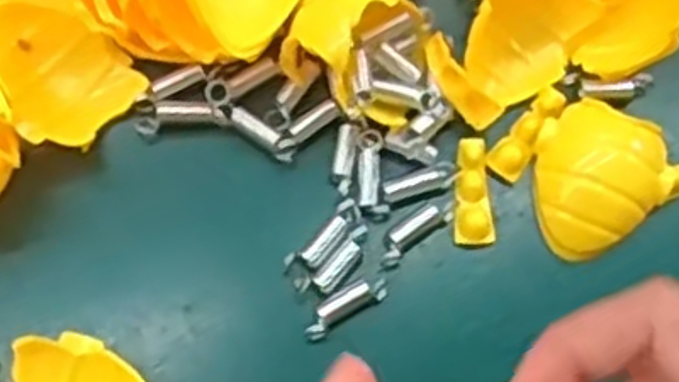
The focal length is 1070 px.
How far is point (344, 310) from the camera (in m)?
0.289
